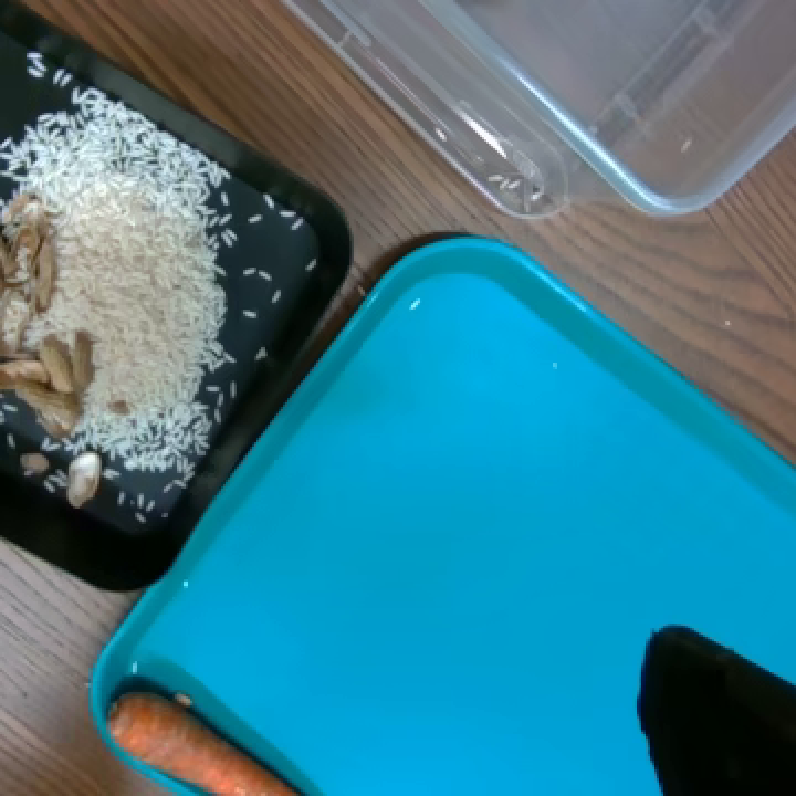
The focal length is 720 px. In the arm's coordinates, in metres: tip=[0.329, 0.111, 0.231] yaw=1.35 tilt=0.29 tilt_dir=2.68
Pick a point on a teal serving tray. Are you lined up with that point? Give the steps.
Teal serving tray: at (498, 505)
Going straight down, the gripper lands at: (273, 383)
Gap right in the picture ~ 0.108 m
Gap up in the picture ~ -0.059 m
Picture right, in the arm's axes = (cos(yaw), sin(yaw)) = (cos(1.35), sin(1.35)) = (0.219, 0.976)
Picture up, in the arm's axes = (-sin(yaw), cos(yaw)) = (-0.976, 0.219)
Move = gap right * picture right + gap up * picture up = 0.108 * (0.219, 0.976) + (-0.059) * (-0.976, 0.219) = (0.081, 0.092) m
Target = tip + move = (0.329, 0.111) + (0.081, 0.092) = (0.410, 0.203) m
Length of the move = sqrt(0.081**2 + 0.092**2) = 0.123 m
Lined up (within 0.02 m)? 0.123 >= 0.02, so no
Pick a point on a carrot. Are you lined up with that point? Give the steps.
Carrot: at (164, 737)
Going straight down, the gripper lands at: (273, 383)
Gap right in the picture ~ -0.050 m
Gap up in the picture ~ -0.165 m
Picture right, in the arm's axes = (cos(yaw), sin(yaw)) = (cos(1.35), sin(1.35)) = (0.219, 0.976)
Picture up, in the arm's axes = (-sin(yaw), cos(yaw)) = (-0.976, 0.219)
Move = gap right * picture right + gap up * picture up = -0.050 * (0.219, 0.976) + (-0.165) * (-0.976, 0.219) = (0.150, -0.085) m
Target = tip + move = (0.329, 0.111) + (0.150, -0.085) = (0.479, 0.026) m
Length of the move = sqrt(0.150**2 + (-0.085)**2) = 0.172 m
Lined up (within 0.02 m)? 0.172 >= 0.02, so no
